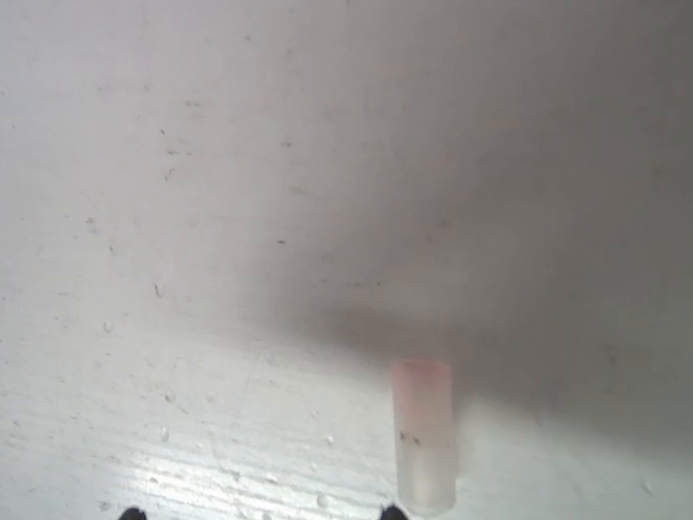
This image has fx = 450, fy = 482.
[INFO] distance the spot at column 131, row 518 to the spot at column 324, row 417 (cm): 6.6
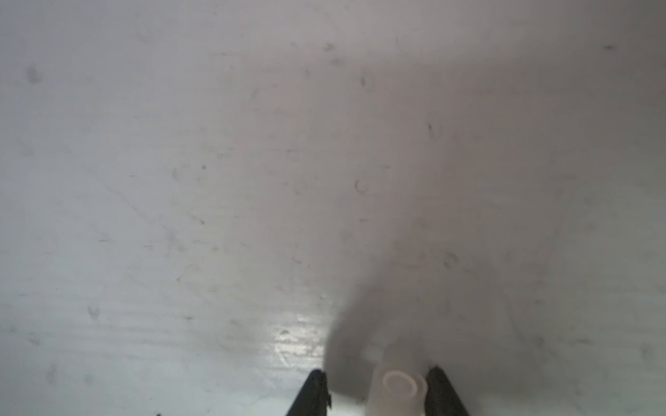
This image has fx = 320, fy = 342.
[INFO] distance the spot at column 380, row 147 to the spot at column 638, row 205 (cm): 6.7
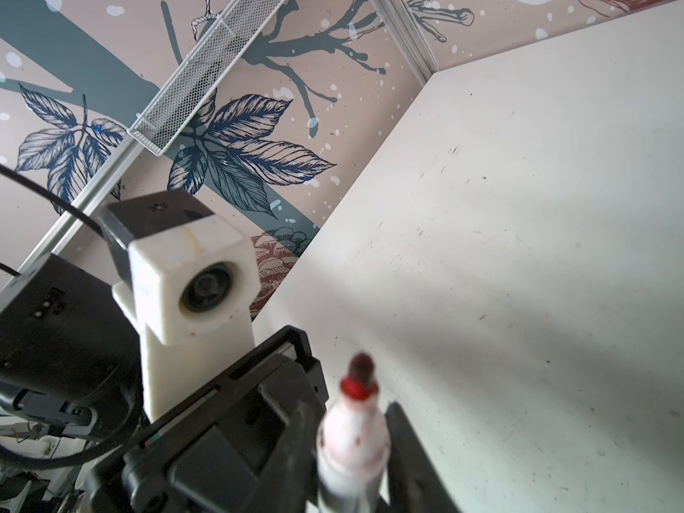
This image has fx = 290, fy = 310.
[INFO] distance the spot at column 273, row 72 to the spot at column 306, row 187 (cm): 23.0
